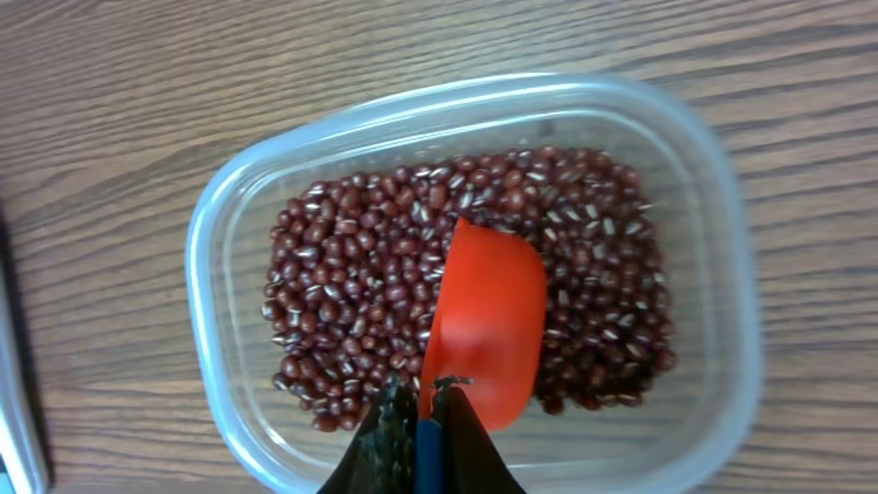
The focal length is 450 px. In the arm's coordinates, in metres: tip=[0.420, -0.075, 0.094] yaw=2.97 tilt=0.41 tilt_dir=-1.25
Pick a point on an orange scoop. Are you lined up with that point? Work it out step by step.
Orange scoop: at (486, 335)
Spot straight below the gripper: (450, 376)
Gap right in the image ~ 0.008 m
Gap up in the image ~ 0.010 m
Image right, in the arm's axes = (cos(yaw), sin(yaw)) = (cos(2.97), sin(2.97)) = (-0.985, 0.171)
Image up, in the arm's axes = (-sin(yaw), cos(yaw)) = (-0.171, -0.985)
Move = gap right * image right + gap up * image up = 0.008 * (-0.985, 0.171) + 0.010 * (-0.171, -0.985) = (-0.010, -0.008) m
New position = tip + move = (0.420, -0.075) + (-0.010, -0.008) = (0.410, -0.083) m
Distance to move = sqrt((-0.010)**2 + (-0.008)**2) = 0.013 m
Lined up (within 0.02 m)? 0.013 < 0.02, so yes
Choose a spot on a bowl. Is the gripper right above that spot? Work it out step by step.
Bowl: at (608, 117)
Spot straight below the gripper: (450, 376)
Gap right in the image ~ 0.039 m
Gap up in the image ~ 0.068 m
Image right, in the arm's axes = (cos(yaw), sin(yaw)) = (cos(2.97), sin(2.97)) = (-0.985, 0.171)
Image up, in the arm's axes = (-sin(yaw), cos(yaw)) = (-0.171, -0.985)
Move = gap right * image right + gap up * image up = 0.039 * (-0.985, 0.171) + 0.068 * (-0.171, -0.985) = (-0.050, -0.060) m
New position = tip + move = (0.420, -0.075) + (-0.050, -0.060) = (0.370, -0.135) m
Distance to move = sqrt((-0.050)**2 + (-0.060)**2) = 0.078 m
Lined up (within 0.02 m)? 0.078 >= 0.02, so no
